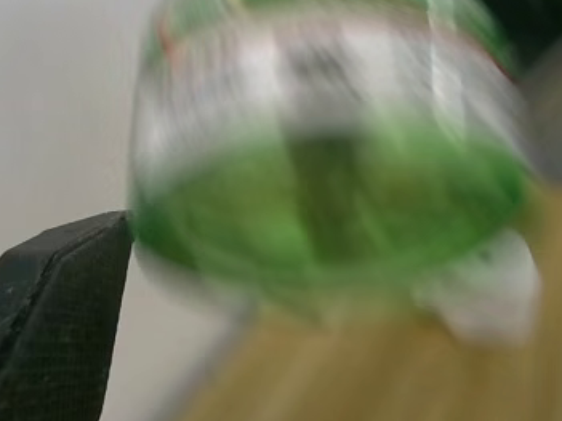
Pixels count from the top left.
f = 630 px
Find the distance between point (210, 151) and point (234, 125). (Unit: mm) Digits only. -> 5
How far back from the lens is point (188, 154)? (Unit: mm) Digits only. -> 83
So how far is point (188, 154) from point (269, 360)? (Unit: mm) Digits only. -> 303
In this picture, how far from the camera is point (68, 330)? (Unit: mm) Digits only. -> 77
